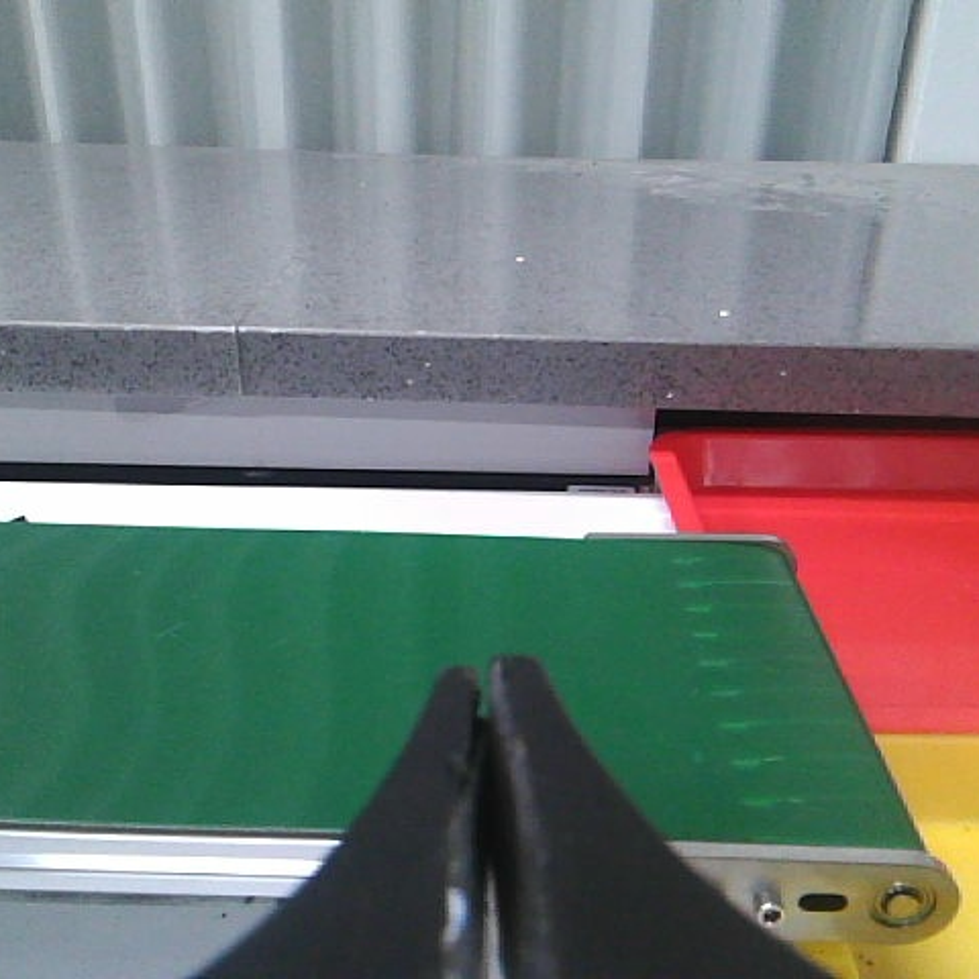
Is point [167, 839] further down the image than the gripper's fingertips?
yes
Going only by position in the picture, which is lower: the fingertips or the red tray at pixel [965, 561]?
the fingertips
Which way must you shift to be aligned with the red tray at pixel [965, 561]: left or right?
right
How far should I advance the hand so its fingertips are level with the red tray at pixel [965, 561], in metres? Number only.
0.341
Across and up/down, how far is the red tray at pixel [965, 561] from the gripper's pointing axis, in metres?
0.236 right, then 0.144 down
